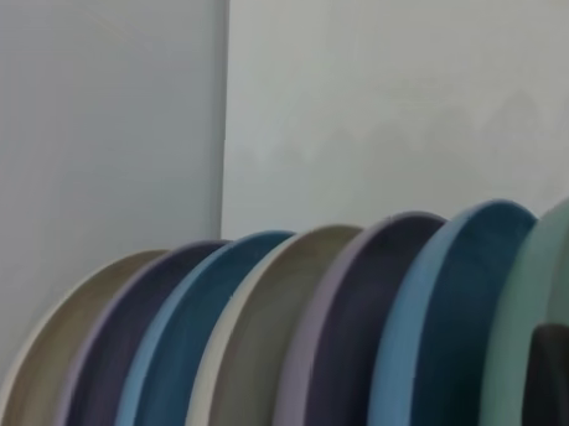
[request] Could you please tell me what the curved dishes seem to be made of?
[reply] They seem to be made of a smooth, matte material, possibly plastic or ceramic.
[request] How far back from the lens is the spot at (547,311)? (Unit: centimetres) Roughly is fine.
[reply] 23 centimeters
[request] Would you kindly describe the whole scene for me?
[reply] A row of plates or shallow bowls stands on edge, overlapping from left to right, in beige, purple, blue and pale green. Behind them are plain, pale grey and off-white surfaces with a vertical edge between them. A dark object is partly visible at the lower right.
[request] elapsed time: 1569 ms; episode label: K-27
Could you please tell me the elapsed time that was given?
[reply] 1569 ms
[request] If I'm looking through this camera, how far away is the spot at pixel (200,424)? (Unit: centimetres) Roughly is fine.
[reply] 28 centimeters
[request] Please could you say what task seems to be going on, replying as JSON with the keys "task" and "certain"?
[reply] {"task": "possibly picking up or placing a dish in a row of upright dishes", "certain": false}
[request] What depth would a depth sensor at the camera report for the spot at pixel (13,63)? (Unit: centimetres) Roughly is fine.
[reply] 45 centimeters
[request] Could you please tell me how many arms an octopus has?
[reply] An octopus has eight arms.
